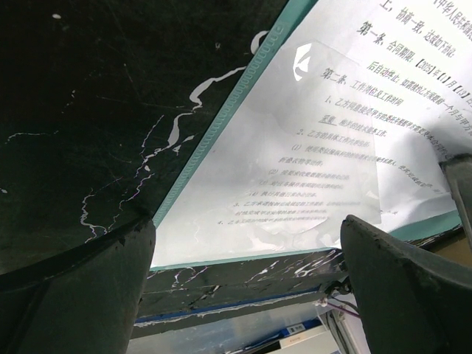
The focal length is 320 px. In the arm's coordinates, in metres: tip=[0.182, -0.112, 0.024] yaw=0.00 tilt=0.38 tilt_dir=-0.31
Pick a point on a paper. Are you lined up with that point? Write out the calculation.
Paper: at (450, 68)
Going straight down, the gripper lands at: (236, 195)
Error right in the picture ≈ 0.097 m
Error up in the picture ≈ 0.049 m
Picture right, in the arm's axes = (cos(yaw), sin(yaw)) = (cos(0.00), sin(0.00)) = (1.000, 0.000)
Picture up, in the arm's axes = (-sin(yaw), cos(yaw)) = (0.000, 1.000)
Move = error right * picture right + error up * picture up = 0.097 * (1.000, 0.000) + 0.049 * (0.000, 1.000) = (0.097, 0.049) m
Goal = tip + move = (0.182, -0.112) + (0.097, 0.049) = (0.279, -0.063) m
Length of the move = sqrt(0.097^2 + 0.049^2) = 0.109 m
Lined up (within 0.02 m)? 0.109 >= 0.02, so no
